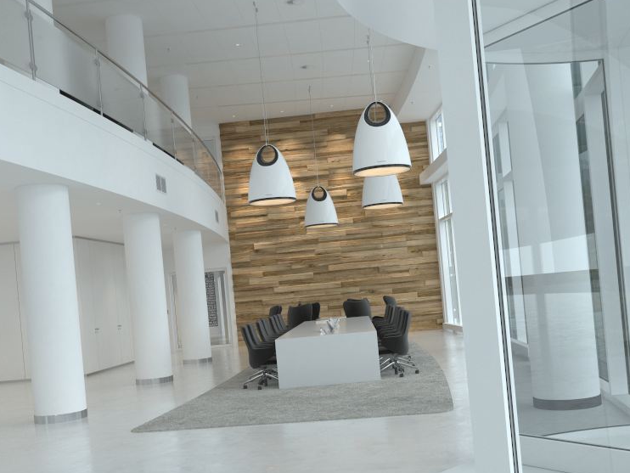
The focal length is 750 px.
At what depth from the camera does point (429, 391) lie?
368 inches

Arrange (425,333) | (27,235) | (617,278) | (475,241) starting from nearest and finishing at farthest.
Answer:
(617,278) → (475,241) → (27,235) → (425,333)

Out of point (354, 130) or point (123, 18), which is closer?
point (123, 18)

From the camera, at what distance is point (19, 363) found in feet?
54.6

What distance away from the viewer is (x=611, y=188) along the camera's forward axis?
2351 mm

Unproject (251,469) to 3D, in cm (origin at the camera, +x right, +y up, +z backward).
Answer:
(-51, -187, -597)

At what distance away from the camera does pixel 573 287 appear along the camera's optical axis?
2432 mm

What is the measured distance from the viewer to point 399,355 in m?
11.3

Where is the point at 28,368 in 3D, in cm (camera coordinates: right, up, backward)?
(-631, -291, -1660)

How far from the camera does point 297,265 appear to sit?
22415 mm

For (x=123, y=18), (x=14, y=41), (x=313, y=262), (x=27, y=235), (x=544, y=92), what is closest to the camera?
(x=544, y=92)

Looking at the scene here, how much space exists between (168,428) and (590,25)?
6.99 metres

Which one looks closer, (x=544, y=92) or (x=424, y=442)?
(x=544, y=92)

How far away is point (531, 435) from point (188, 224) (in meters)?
14.4

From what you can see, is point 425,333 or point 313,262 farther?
point 313,262

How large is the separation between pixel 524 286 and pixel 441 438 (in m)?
4.23

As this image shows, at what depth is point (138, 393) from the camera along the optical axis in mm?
12175

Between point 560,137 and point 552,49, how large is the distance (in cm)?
29

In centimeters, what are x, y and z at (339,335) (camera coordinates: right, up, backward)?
(36, -146, -1098)

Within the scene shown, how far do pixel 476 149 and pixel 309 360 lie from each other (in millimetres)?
8575

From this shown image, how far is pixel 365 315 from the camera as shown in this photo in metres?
18.0

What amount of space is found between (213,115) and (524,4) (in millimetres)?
19880

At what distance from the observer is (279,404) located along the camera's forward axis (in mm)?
9333
